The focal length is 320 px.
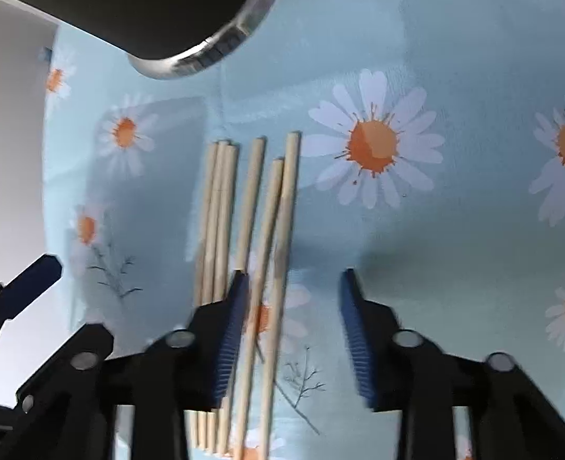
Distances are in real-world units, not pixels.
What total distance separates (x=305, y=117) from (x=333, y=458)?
0.601 ft

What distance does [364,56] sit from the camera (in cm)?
12.9

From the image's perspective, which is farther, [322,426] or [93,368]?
[322,426]

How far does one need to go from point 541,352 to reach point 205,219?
184mm

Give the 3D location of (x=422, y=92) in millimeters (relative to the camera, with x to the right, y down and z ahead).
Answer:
(62, -60, 122)

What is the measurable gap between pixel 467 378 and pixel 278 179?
11.3cm

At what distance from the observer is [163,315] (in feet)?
0.584

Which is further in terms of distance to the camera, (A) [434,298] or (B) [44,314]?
(B) [44,314]

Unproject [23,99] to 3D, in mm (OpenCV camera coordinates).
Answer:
(-1133, -529, 962)

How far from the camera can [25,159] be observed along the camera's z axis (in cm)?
100.4

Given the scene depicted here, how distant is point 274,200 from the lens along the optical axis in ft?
0.487

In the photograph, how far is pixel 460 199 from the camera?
12.0 centimetres

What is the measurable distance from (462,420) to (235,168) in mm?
174

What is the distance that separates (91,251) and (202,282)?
100mm

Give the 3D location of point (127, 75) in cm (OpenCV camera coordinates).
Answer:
(-10.7, -10.2, 18.1)

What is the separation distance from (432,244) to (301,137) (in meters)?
0.076

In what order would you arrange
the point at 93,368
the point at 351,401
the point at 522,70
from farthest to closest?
the point at 351,401 → the point at 522,70 → the point at 93,368

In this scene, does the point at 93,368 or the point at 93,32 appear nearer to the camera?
the point at 93,368

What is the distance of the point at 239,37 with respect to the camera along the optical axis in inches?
5.85

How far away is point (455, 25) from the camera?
4.42 inches

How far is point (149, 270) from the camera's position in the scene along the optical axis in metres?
0.179

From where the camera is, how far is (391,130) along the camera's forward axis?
0.129m

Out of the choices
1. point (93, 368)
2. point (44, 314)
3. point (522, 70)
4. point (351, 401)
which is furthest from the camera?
point (44, 314)
